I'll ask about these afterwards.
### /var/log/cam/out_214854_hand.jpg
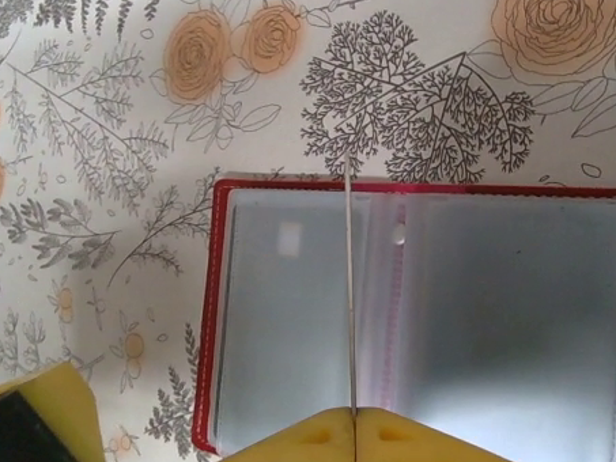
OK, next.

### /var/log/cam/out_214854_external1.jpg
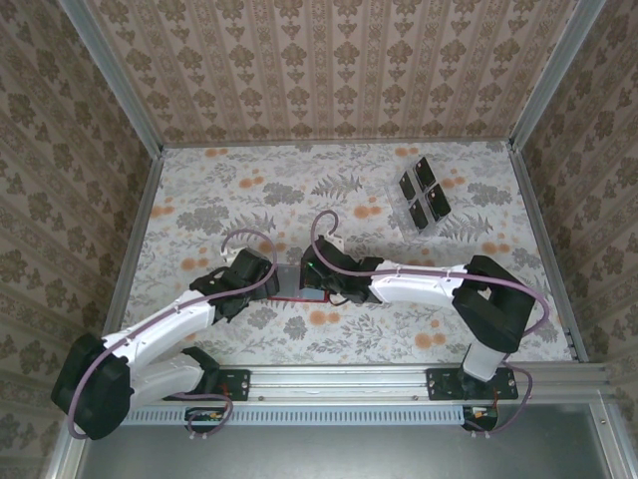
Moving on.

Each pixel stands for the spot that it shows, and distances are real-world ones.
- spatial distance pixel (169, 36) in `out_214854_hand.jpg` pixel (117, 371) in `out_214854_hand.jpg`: 6.0 inches
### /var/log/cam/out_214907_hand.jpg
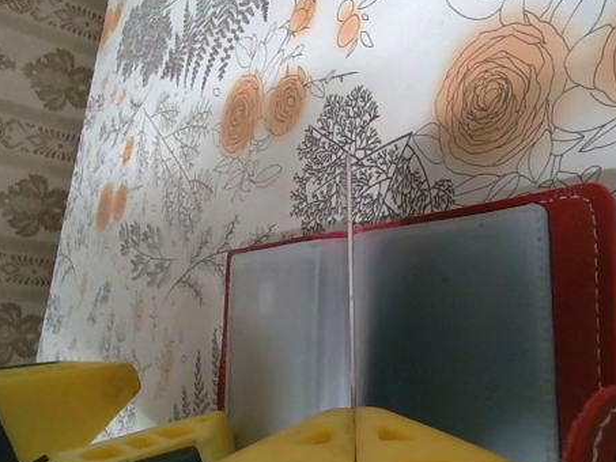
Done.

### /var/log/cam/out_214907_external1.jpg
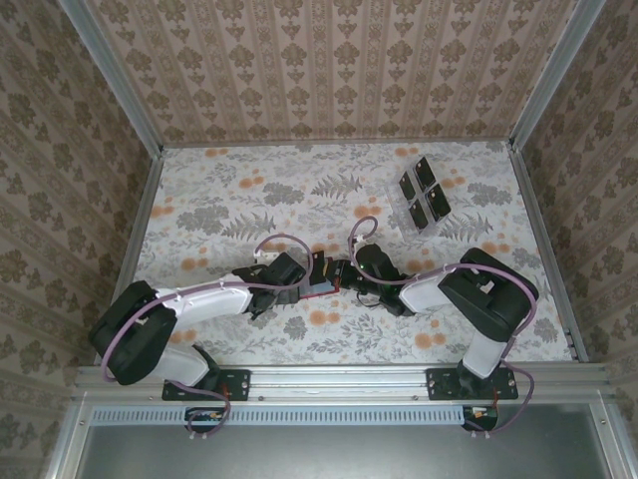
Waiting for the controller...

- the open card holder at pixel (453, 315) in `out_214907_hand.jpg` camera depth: 4.4 inches
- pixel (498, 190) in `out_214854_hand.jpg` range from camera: 5.9 inches
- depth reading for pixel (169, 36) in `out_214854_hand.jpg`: 9.4 inches
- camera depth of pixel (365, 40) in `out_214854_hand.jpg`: 7.1 inches
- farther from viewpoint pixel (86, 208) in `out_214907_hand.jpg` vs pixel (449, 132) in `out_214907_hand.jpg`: pixel (86, 208) in `out_214907_hand.jpg`
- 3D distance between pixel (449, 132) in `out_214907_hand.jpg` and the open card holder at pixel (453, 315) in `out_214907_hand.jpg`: 2.2 inches
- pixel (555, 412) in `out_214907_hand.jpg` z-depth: 3.7 inches
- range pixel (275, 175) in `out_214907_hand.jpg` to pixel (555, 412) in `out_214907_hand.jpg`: 5.9 inches
